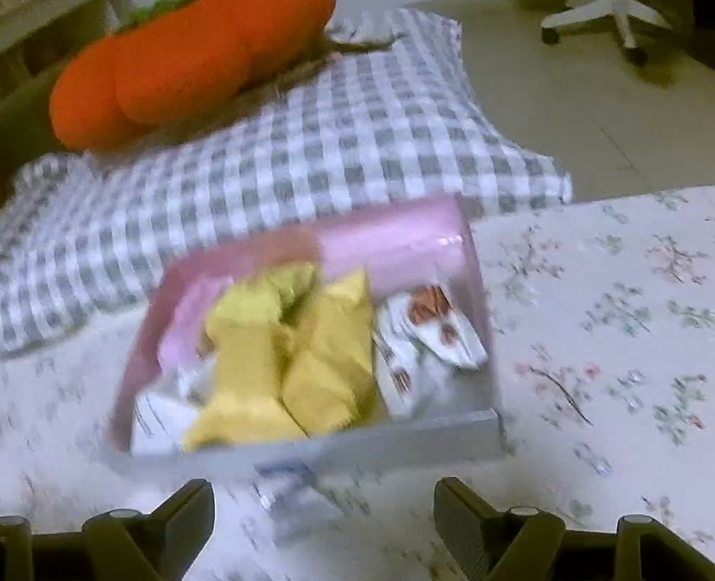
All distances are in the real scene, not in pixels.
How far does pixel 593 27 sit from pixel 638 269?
65.05 inches

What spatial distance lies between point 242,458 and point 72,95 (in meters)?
0.459

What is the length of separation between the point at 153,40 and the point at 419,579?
53.0cm

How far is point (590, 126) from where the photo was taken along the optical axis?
110.2 cm

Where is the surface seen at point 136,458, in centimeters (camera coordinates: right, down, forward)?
(-13.5, 10.0, 28.6)

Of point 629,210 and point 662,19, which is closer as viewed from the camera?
point 629,210

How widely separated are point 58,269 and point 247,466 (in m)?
0.321

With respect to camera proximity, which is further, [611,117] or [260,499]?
[611,117]

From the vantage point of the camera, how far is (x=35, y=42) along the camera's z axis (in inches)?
61.25

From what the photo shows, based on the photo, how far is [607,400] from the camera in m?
0.275

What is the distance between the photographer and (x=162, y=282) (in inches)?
16.35

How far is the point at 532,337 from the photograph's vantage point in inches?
12.69

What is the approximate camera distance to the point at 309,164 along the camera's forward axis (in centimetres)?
43.4

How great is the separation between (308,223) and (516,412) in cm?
21.7

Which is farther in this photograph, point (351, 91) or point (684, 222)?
point (351, 91)

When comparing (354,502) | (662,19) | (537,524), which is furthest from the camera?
(662,19)

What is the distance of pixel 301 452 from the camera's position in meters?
0.267

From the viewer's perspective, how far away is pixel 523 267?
0.368 meters

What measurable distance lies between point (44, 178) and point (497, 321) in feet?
2.325

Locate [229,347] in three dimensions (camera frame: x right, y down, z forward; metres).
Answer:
(-0.080, 0.035, 0.318)

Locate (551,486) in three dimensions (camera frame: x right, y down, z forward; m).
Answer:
(0.105, 0.101, 0.249)

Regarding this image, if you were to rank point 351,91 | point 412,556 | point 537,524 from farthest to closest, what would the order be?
point 351,91 → point 412,556 → point 537,524

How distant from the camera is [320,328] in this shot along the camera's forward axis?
0.982ft
